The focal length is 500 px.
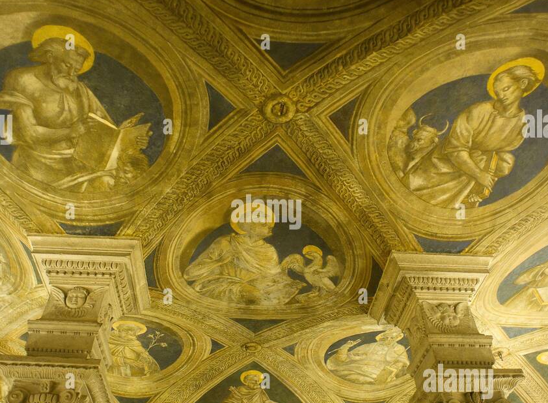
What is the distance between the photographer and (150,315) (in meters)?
9.46

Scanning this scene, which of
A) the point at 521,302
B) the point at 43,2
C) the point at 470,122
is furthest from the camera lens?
the point at 521,302

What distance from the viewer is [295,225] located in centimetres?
802

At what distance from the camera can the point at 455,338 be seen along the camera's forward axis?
6670 millimetres

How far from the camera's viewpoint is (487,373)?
6.14 metres

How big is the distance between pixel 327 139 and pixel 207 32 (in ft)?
7.05

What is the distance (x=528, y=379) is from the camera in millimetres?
11015

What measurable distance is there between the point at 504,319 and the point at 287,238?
15.4 ft

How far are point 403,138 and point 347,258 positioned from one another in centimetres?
227

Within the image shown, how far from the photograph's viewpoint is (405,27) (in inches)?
244

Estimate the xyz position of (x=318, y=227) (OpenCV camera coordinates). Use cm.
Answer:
(72, 42, 804)

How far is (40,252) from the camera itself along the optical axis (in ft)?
23.9

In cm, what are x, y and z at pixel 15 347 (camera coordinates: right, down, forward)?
(-530, 298, 996)

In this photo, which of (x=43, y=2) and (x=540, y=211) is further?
(x=540, y=211)

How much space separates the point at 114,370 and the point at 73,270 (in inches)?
169

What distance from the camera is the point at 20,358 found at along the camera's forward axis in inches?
229

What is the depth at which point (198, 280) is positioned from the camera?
874 centimetres

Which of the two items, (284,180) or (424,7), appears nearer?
(424,7)

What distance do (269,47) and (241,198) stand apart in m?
2.36

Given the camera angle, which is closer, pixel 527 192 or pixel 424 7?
pixel 424 7

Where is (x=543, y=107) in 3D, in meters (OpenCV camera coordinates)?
(3.55, -1.23, 6.78)

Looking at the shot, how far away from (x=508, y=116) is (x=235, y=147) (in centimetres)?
370

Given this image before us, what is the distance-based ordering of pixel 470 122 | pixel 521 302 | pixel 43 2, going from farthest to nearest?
pixel 521 302 → pixel 470 122 → pixel 43 2
